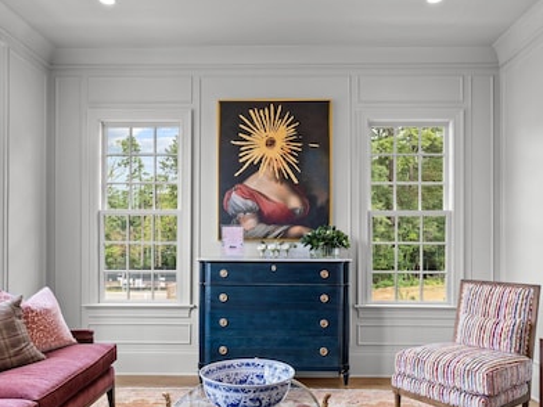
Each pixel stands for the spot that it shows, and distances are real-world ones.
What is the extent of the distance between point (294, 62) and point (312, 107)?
45 centimetres

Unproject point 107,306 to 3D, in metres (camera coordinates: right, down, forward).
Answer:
(-1.55, 0.98, 4.54)

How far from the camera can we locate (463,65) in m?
4.57

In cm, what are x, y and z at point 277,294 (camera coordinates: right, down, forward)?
(5, 77, 403)

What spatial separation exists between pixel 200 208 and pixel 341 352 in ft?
5.99

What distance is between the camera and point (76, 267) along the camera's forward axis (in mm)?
4566

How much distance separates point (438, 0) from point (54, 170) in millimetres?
3627

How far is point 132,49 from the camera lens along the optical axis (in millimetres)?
4646

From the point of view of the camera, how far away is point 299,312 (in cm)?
401

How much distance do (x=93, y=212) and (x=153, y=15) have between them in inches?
73.1

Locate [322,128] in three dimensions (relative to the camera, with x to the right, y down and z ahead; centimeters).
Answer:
(47, -69, 455)

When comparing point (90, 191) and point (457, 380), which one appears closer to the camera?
point (457, 380)

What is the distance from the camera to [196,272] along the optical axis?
4.52 m

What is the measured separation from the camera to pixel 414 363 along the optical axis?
10.5 feet

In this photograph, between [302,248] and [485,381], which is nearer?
[485,381]

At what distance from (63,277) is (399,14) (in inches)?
148

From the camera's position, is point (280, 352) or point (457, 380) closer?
point (457, 380)

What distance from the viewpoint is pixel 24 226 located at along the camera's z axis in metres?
4.20

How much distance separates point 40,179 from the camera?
4489 millimetres

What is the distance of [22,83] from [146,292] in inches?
83.6

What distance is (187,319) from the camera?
452 centimetres
